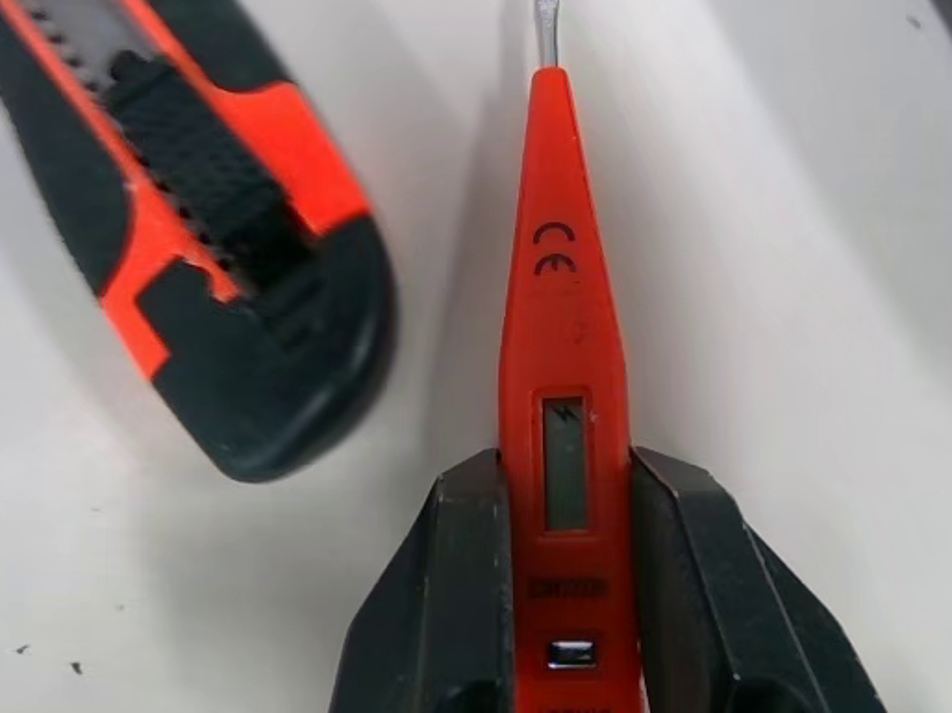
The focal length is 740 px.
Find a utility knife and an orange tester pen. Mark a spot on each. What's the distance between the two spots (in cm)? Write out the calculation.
Utility knife: pixel (191, 230), depth ~ 9.7 cm
Orange tester pen: pixel (565, 530), depth ~ 8.8 cm
Offset in the image plane ~ 6.2 cm
Depth offset = 9.7 - 8.8 = 0.9 cm
Straight-line distance = sqrt(offset in the image plane**2 + depth offset**2) = sqrt(6.2**2 + 0.9**2) = 6.3 cm
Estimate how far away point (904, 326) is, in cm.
10.7
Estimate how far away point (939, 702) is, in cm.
10.0
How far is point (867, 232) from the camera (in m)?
0.109
